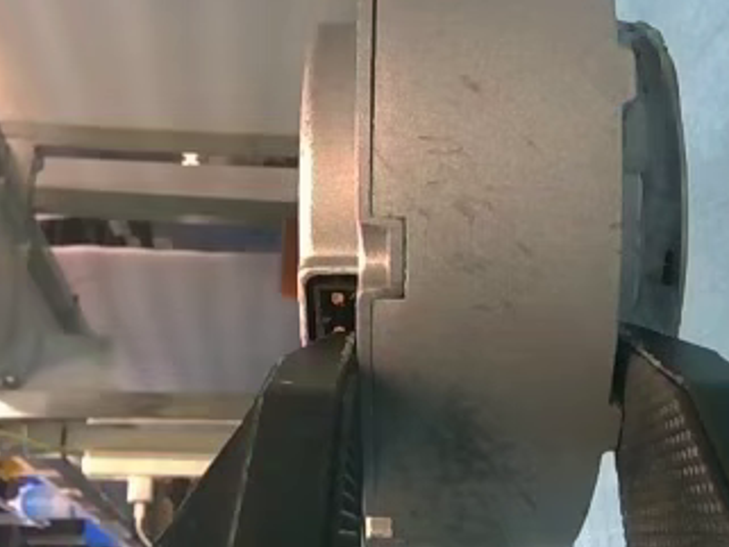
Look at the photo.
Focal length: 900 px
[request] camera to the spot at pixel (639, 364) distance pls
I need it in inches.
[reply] Approximately 3.4 inches.
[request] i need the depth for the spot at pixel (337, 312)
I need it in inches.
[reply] It's 3.9 inches away.
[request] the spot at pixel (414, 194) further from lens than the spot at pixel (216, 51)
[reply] no
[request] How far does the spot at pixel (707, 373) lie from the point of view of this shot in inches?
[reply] Around 3.1 inches.
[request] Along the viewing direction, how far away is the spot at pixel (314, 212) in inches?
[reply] It's roughly 3.8 inches from the lens.
